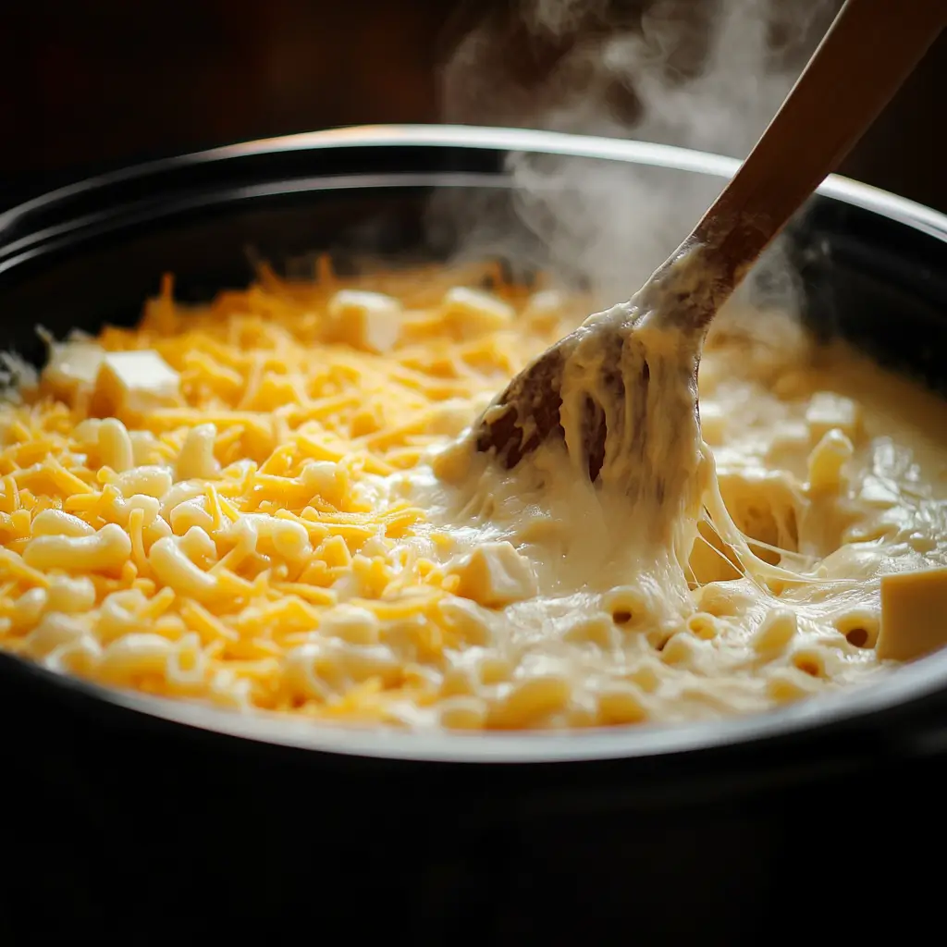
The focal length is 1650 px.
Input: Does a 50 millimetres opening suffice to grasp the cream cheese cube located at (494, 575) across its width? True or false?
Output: True
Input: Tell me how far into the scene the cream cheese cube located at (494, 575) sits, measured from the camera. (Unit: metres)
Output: Approx. 0.428 metres
